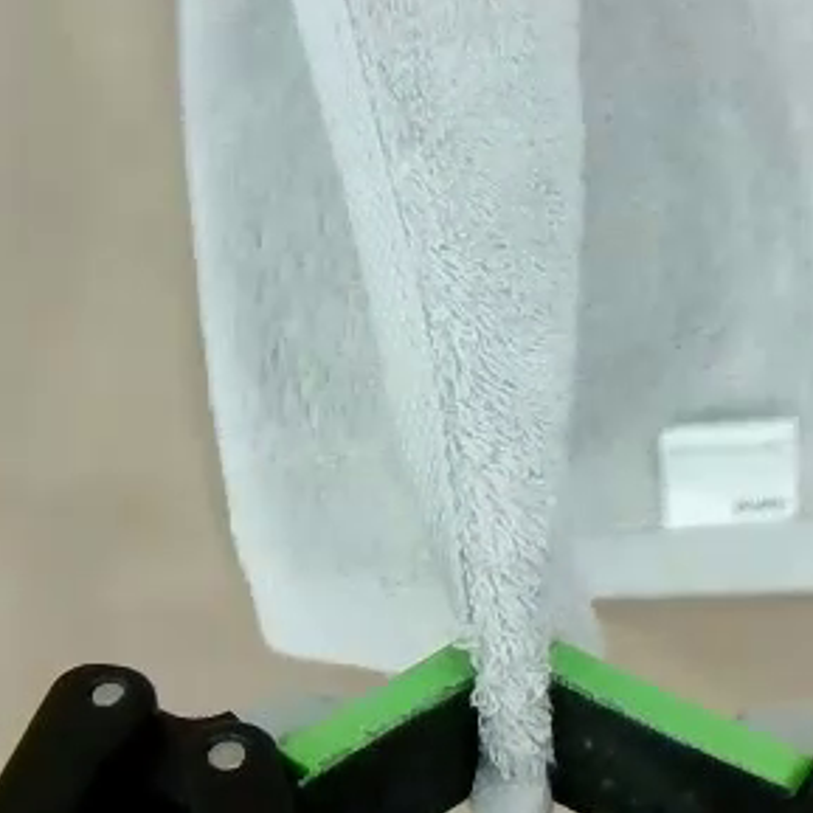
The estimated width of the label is 32mm.
